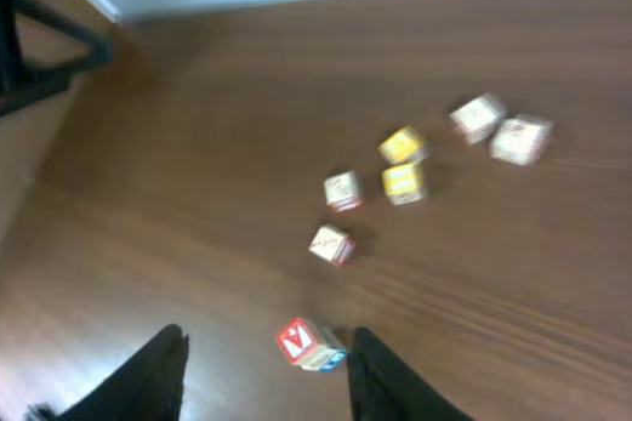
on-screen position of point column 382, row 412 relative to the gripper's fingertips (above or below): below
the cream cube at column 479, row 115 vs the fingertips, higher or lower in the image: higher
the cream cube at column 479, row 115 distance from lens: 38.3 cm
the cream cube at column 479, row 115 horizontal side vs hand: right
